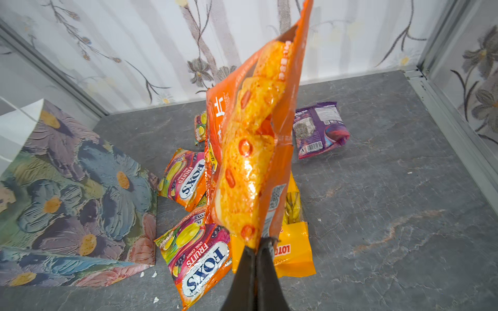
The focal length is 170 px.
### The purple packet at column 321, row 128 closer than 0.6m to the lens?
Yep.

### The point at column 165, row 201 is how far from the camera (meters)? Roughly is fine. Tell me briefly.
Around 0.45m.

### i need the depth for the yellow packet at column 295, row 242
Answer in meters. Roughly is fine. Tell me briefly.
I'd say 0.28m.

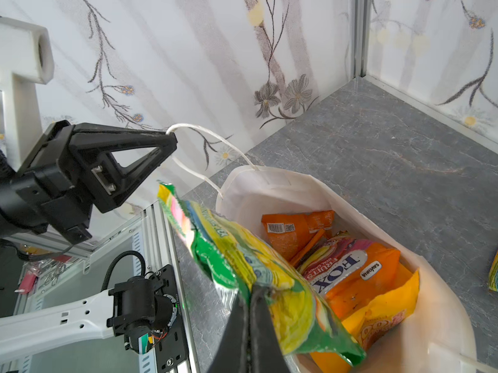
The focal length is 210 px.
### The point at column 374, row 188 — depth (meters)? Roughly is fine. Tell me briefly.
I'd say 0.46m.

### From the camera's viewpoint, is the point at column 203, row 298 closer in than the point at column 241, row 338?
Nope.

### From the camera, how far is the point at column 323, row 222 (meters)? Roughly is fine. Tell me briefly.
Roughly 0.36m from the viewpoint.

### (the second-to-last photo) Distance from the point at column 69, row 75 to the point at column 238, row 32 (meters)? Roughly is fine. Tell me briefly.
I get 0.65m.

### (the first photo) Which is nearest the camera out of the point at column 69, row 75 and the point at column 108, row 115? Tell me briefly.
The point at column 69, row 75, it seems.

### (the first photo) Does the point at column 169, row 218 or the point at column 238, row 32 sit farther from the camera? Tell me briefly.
The point at column 238, row 32 is farther.

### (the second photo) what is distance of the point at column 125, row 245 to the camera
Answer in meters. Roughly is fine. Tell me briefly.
0.65m.

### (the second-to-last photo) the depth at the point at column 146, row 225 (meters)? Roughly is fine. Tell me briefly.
It's roughly 0.37m from the lens.

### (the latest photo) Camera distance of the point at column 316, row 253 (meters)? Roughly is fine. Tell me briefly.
Estimated at 0.31m.

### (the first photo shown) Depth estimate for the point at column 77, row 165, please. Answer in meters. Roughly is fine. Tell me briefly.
The depth is 0.27m.

